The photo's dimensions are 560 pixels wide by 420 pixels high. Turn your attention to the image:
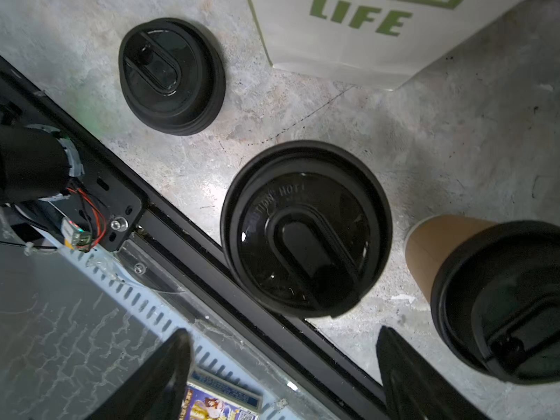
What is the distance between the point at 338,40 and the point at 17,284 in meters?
0.412

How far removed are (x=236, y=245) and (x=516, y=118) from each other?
250 millimetres

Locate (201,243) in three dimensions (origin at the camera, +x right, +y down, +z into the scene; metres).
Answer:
(-0.083, 0.033, 0.252)

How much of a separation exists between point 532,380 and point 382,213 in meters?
0.119

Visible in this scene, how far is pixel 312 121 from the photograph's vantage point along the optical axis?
215 millimetres

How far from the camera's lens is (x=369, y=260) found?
109mm

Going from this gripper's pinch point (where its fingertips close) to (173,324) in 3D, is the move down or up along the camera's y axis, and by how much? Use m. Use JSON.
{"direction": "down", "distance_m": 0.072}

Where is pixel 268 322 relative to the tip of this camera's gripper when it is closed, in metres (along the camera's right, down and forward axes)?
(-0.012, 0.064, 0.161)

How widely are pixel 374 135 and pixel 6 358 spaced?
503 millimetres

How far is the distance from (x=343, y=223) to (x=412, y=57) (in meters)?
0.102

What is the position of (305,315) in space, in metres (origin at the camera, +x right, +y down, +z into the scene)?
(0.012, 0.047, 0.114)

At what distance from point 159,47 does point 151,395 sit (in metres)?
0.221

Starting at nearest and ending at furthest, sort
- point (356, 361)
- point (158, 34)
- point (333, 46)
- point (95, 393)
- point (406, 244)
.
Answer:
point (333, 46) < point (158, 34) < point (406, 244) < point (356, 361) < point (95, 393)

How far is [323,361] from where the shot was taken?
0.255 meters

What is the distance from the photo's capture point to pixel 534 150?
0.644ft

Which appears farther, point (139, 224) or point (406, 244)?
point (139, 224)

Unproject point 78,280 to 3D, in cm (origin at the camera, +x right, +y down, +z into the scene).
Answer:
(-22.9, 7.6, 27.4)

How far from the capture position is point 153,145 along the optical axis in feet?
0.780

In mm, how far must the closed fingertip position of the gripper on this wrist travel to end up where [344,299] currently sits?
34

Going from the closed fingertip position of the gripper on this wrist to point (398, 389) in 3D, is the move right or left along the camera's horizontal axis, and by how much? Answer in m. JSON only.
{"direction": "right", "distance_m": 0.038}

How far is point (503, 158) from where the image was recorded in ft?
0.658

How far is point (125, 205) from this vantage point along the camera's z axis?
0.241m

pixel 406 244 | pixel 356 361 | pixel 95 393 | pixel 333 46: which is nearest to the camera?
pixel 333 46

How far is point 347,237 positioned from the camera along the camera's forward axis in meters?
0.109

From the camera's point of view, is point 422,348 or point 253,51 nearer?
point 253,51

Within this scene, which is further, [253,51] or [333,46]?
[253,51]

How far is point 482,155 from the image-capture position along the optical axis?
202 millimetres
